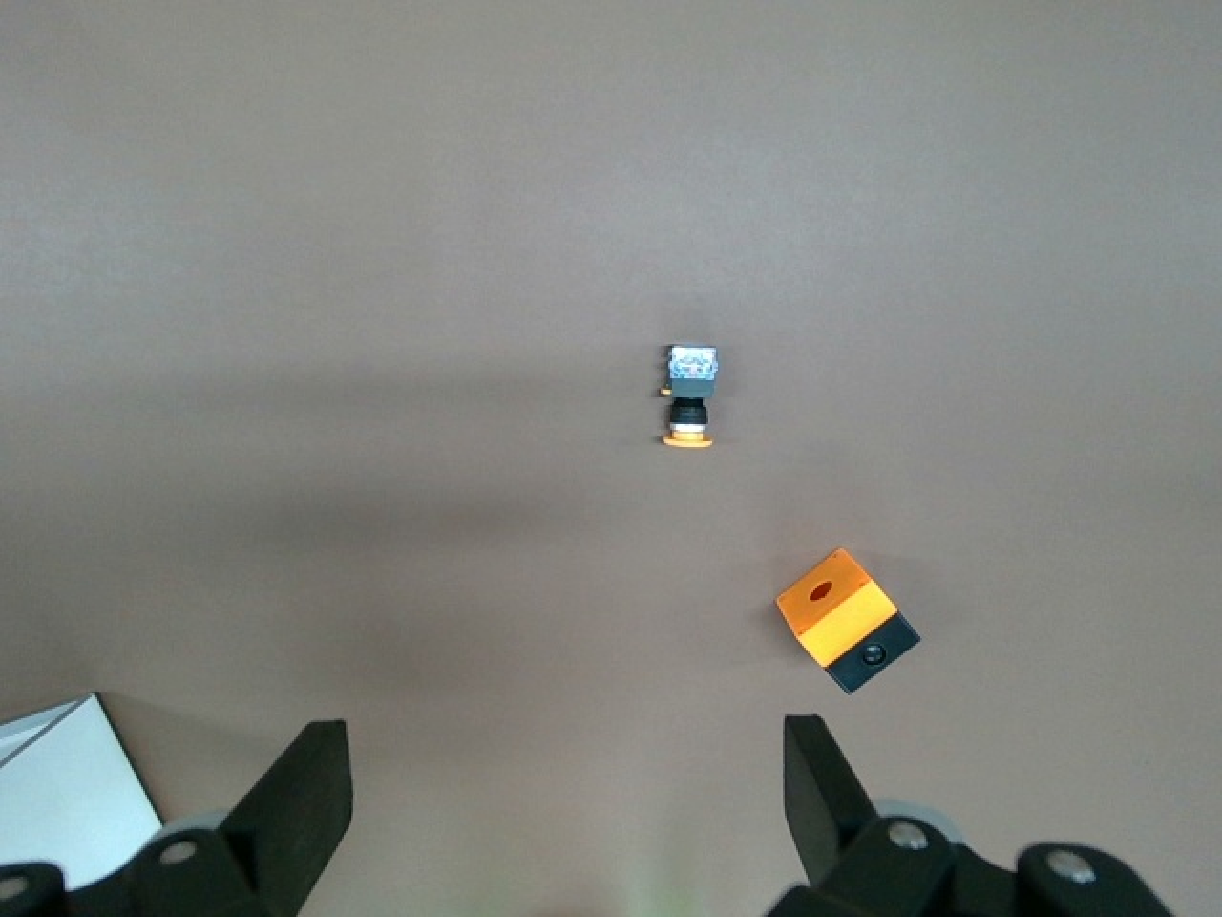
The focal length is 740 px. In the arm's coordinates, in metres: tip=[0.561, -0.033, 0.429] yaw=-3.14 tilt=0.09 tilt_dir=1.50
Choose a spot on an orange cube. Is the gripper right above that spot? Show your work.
Orange cube: at (846, 618)
Spot straight below the gripper: (600, 424)
Offset right in the picture ≈ 0.182 m
Offset up in the picture ≈ -0.137 m
Picture right, in the arm's axes = (cos(yaw), sin(yaw)) = (cos(-3.14), sin(-3.14)) = (-1.000, -0.002)
Picture up, in the arm's axes = (-sin(yaw), cos(yaw)) = (0.002, -1.000)
Move = offset right · picture right + offset up · picture up = 0.182 · (-1.000, -0.002) + (-0.137) · (0.002, -1.000) = (-0.182, 0.137) m
New position = tip + move = (0.561, -0.033) + (-0.182, 0.137) = (0.379, 0.104) m
Distance to move = √((-0.182)² + 0.137²) = 0.228 m
Lined up (within 0.02 m)? 0.228 ≥ 0.02, so no
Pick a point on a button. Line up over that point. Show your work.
Button: at (690, 398)
Spot straight below the gripper: (600, 424)
Offset right in the picture ≈ 0.070 m
Offset up in the picture ≈ 0.021 m
Picture right, in the arm's axes = (cos(yaw), sin(yaw)) = (cos(-3.14), sin(-3.14)) = (-1.000, -0.002)
Picture up, in the arm's axes = (-sin(yaw), cos(yaw)) = (0.002, -1.000)
Move = offset right · picture right + offset up · picture up = 0.070 · (-1.000, -0.002) + 0.021 · (0.002, -1.000) = (-0.070, -0.021) m
New position = tip + move = (0.561, -0.033) + (-0.070, -0.021) = (0.491, -0.054) m
Distance to move = √((-0.070)² + (-0.021)²) = 0.073 m
Lined up already (within 0.02 m)? 0.073 ≥ 0.02, so no
